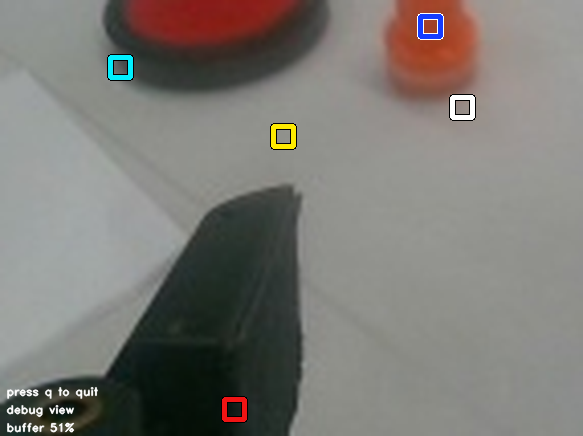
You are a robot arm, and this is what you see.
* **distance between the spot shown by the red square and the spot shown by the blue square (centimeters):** 18.8
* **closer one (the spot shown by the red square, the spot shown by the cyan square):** spot shown by the red square
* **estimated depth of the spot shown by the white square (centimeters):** 24.2
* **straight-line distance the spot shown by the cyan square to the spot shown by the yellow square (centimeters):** 6.5
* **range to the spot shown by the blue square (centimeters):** 24.3
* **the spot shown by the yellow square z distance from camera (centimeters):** 24.6
